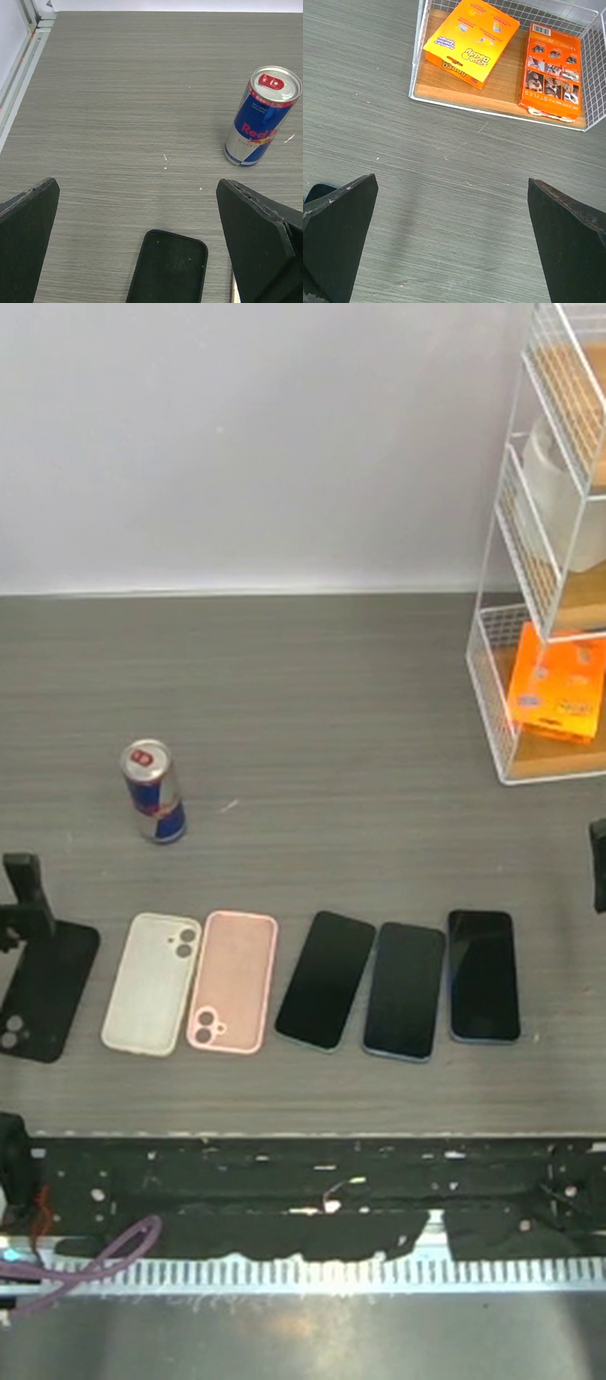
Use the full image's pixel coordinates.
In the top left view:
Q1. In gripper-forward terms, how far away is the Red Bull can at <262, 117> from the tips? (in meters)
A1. 0.131

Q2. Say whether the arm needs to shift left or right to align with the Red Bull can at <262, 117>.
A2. right

